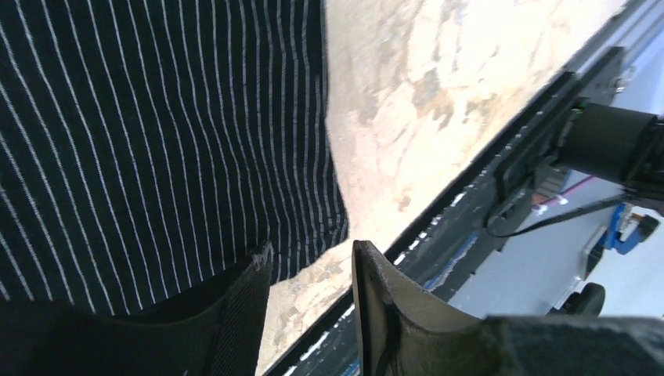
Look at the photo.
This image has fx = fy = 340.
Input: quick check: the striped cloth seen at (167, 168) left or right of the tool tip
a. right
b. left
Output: b
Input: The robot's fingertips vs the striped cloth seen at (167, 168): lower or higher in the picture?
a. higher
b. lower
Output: b
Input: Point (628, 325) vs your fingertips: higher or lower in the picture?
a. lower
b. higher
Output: a
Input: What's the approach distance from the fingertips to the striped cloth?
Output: 0.010 meters
